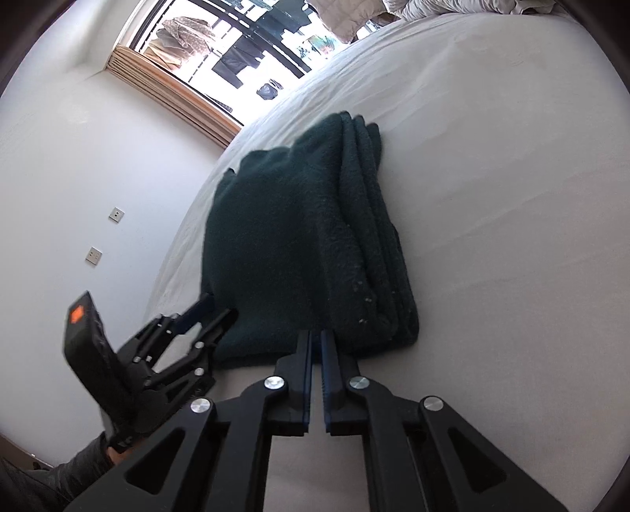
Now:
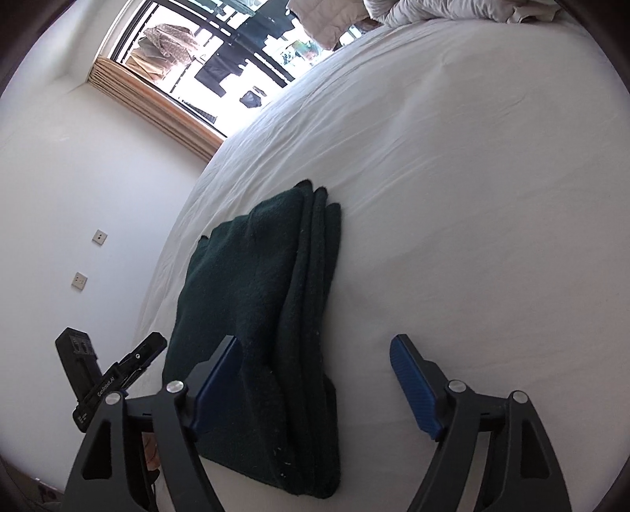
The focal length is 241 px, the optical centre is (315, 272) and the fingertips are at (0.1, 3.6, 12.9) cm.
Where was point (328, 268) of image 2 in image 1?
[374, 158]
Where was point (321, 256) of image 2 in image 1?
[368, 150]
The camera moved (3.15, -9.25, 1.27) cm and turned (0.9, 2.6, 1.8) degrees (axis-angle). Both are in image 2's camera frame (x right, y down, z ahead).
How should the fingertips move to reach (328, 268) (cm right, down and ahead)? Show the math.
Match in image 1: (374, 158)
Lens distortion: too large to triangulate
Depth by eye ≈ 17.1 cm
Right of the camera = (x − centre x) × depth / focal length = (328 − 315) × 17.1 / 241 = 0.9 cm
Down from the camera = (y − centre y) × depth / focal length = (268 − 272) × 17.1 / 241 = -0.3 cm
From the fingertips = (right, down, depth) − fingertips = (0.9, -0.3, 17.1) − (0.1, 3.6, 12.9) = (0.8, -3.9, 4.2) cm
Between the fingers? no
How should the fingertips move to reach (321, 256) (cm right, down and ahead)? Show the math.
Match in image 1: (368, 150)
Lens distortion: too large to triangulate
Depth by eye ≈ 17.3 cm
Right of the camera = (x − centre x) × depth / focal length = (321 − 315) × 17.3 / 241 = 0.4 cm
Down from the camera = (y − centre y) × depth / focal length = (256 − 272) × 17.3 / 241 = -1.1 cm
From the fingertips = (right, down, depth) − fingertips = (0.4, -1.1, 17.3) − (0.1, 3.6, 12.9) = (0.3, -4.7, 4.4) cm
Between the fingers? no
